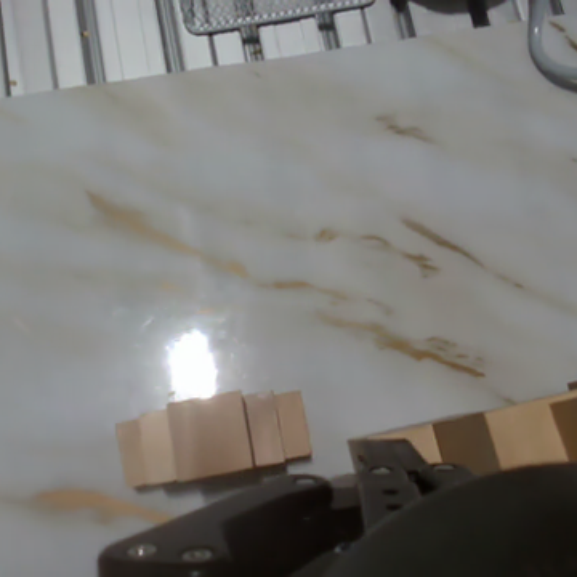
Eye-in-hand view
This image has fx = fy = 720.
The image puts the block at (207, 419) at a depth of 277 millimetres.
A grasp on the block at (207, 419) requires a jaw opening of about 29 millimetres.
